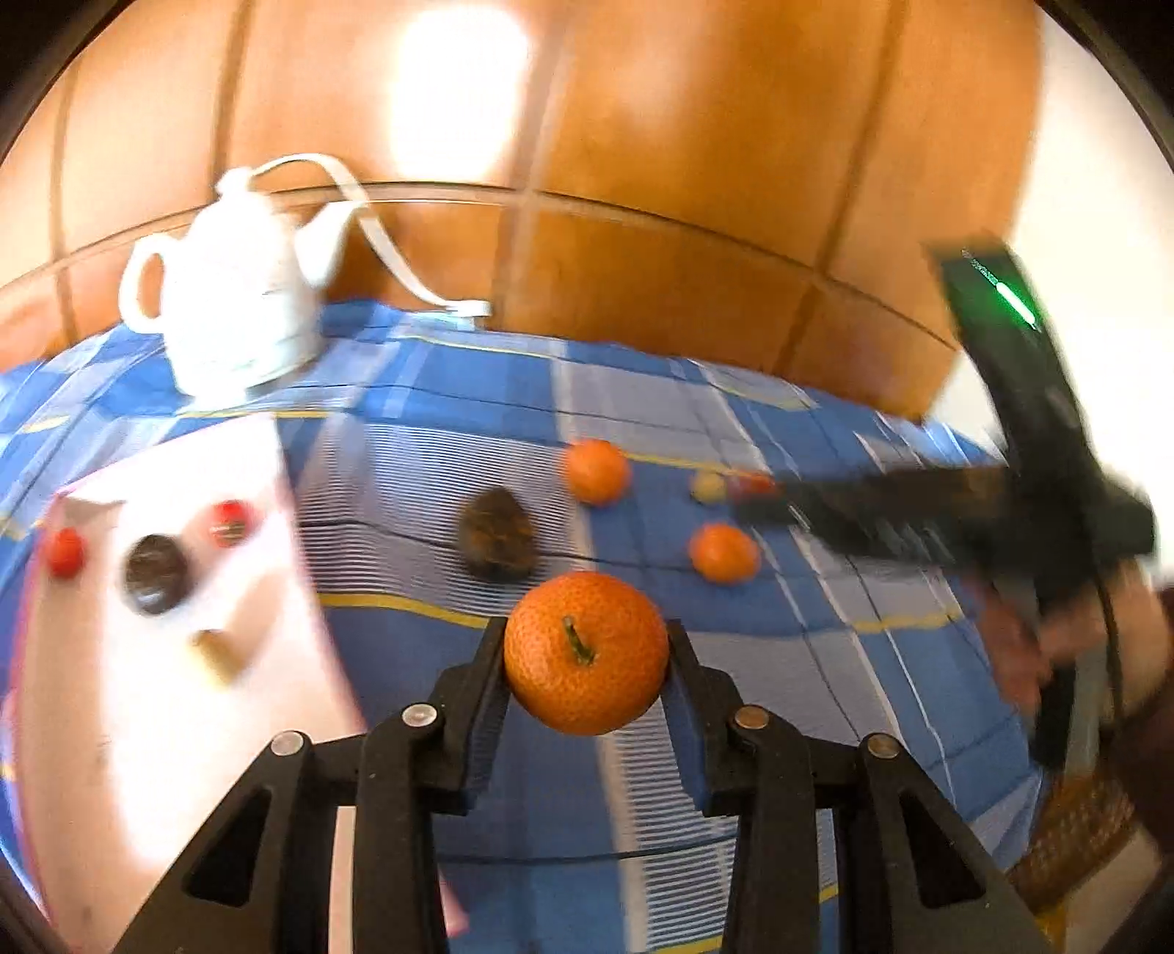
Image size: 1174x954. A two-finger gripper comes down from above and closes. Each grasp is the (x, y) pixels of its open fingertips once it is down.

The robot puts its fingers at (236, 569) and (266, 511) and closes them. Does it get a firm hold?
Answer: No

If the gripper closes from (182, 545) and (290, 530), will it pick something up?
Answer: No

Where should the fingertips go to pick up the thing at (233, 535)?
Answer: [[209, 581], [254, 493]]

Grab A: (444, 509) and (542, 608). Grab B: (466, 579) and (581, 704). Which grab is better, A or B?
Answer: A

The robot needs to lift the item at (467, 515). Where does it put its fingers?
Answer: [[434, 539], [556, 554]]

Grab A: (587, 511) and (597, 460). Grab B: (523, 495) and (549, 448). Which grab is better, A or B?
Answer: A

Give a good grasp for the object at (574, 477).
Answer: [[542, 465], [642, 501]]

